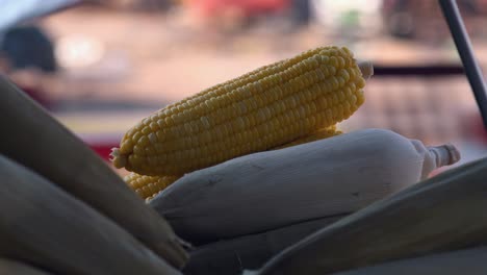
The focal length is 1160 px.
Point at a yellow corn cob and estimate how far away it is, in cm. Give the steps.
Pixel: (246, 114)
Opposite edges: (114, 161), (368, 68)
Size in pixels = √((368 - 114)² + (161 - 68)²) = 270 px
Actual size ≈ 18.0 cm
Distance from the camera = focal length × actual size / size in pixels = 1160 × 18.0 / 270 = 77.3 cm
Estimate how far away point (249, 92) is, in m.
0.774
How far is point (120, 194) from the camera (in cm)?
62.2
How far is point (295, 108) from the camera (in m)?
0.775
